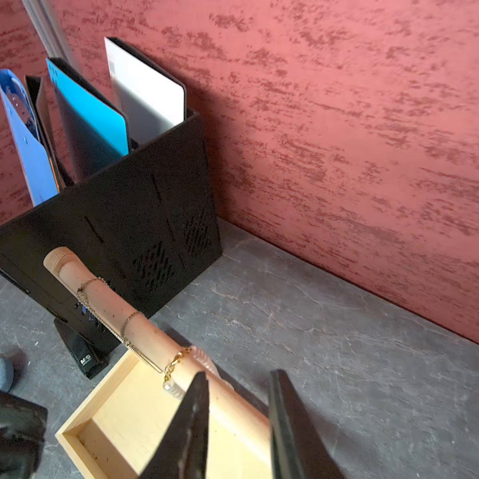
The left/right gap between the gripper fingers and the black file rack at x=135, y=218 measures 12.8 cm to the left.
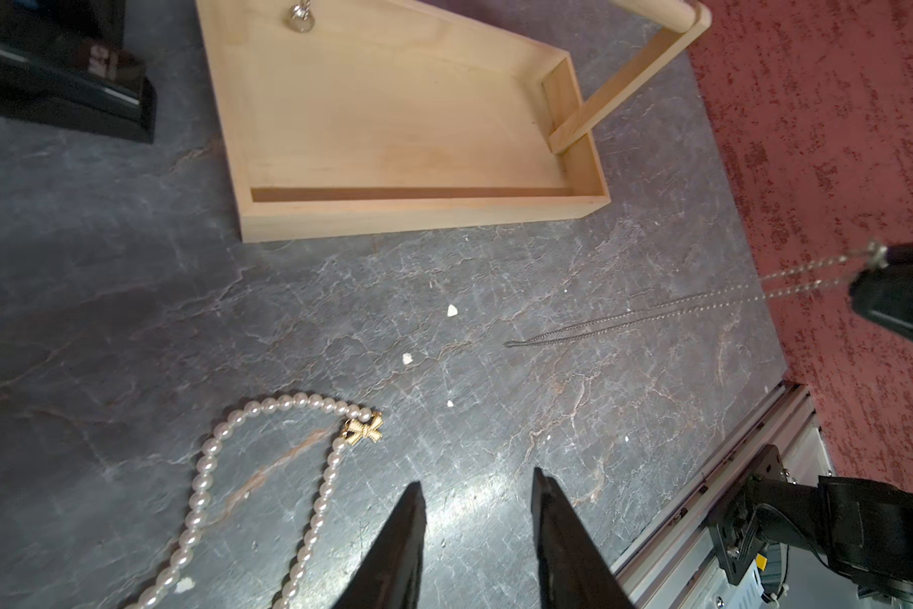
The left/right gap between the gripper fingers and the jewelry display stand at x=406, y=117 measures 5.9 cm to the left.
